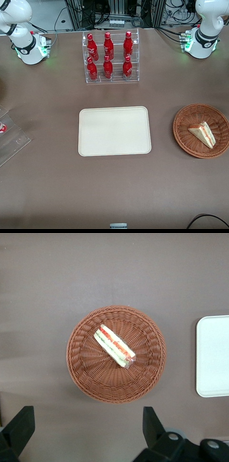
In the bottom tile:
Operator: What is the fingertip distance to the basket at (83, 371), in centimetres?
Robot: 42.6
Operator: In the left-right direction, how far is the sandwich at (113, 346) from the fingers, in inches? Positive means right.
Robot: 1.6
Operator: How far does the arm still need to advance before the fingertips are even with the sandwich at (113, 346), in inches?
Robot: 13.3
